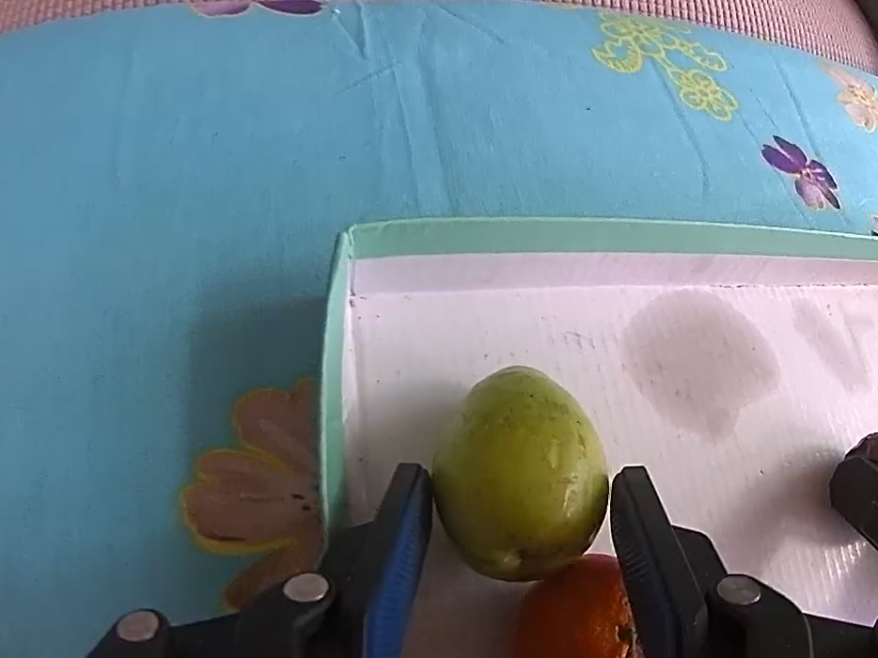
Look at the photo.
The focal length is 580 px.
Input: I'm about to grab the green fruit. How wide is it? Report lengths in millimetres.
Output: 36 mm
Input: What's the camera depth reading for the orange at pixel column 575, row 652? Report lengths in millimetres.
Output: 103 mm
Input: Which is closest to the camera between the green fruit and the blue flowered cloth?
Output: The green fruit
